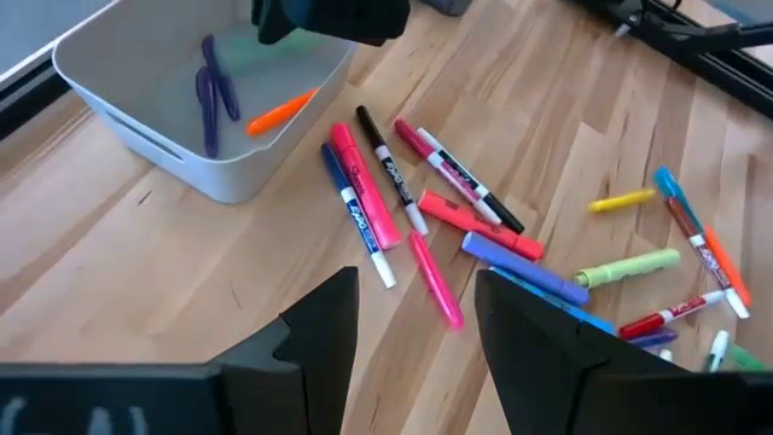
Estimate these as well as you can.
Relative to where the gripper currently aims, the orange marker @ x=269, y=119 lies 11.4 cm left and 2.4 cm up.
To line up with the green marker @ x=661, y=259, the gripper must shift right.
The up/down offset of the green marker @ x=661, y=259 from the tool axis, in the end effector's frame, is 10.8 cm down.
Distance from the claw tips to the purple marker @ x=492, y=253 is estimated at 23.8 cm.
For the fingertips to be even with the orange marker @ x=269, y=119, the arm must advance 24.9 cm.
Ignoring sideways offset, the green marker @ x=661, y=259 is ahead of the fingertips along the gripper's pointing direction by 24.7 cm.
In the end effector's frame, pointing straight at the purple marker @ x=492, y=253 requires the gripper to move down.
